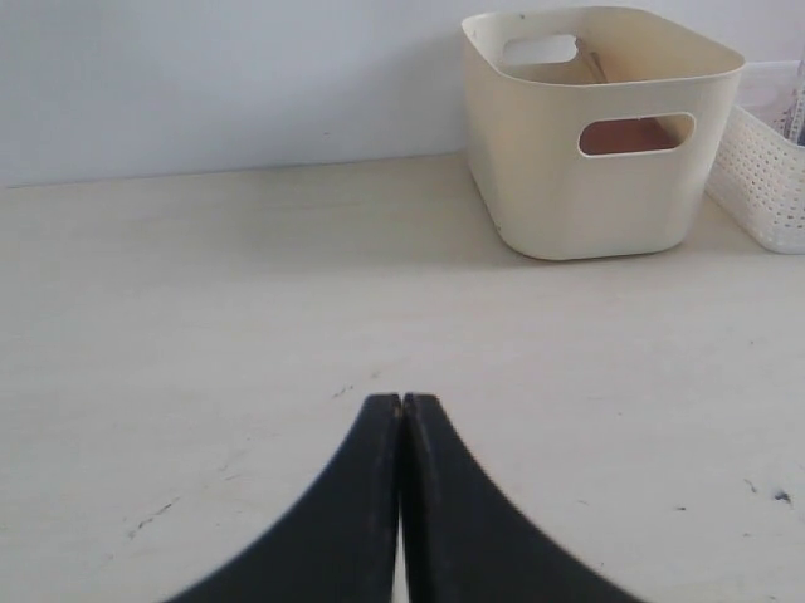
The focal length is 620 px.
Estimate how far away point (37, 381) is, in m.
0.40
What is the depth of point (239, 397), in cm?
38.0
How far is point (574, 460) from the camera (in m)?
0.33
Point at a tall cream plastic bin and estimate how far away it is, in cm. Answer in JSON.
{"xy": [560, 201], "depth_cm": 45.7}
